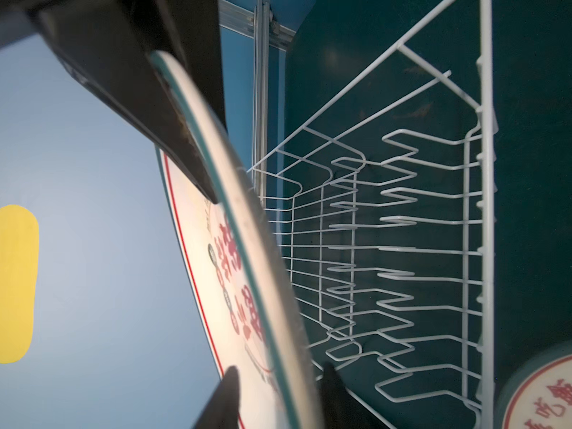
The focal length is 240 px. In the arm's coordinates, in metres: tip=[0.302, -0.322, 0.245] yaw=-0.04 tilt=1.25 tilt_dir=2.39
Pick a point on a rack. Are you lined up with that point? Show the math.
Rack: at (343, 198)
Going straight down, the gripper lands at: (542, 332)
Offset right in the picture ~ -0.206 m
Offset up in the picture ~ 0.167 m
Picture right, in the arm's axes = (cos(yaw), sin(yaw)) = (cos(-0.04), sin(-0.04)) = (0.999, -0.040)
Picture up, in the arm's axes = (-sin(yaw), cos(yaw)) = (0.040, 0.999)
Move = offset right * picture right + offset up * picture up = -0.206 * (0.999, -0.040) + 0.167 * (0.040, 0.999) = (-0.199, 0.175) m
New position = tip + move = (0.302, -0.322) + (-0.199, 0.175) = (0.103, -0.147) m
Distance to move = sqrt((-0.199)**2 + 0.175**2) = 0.265 m
Lined up (within 0.02 m)? 0.265 >= 0.02, so no
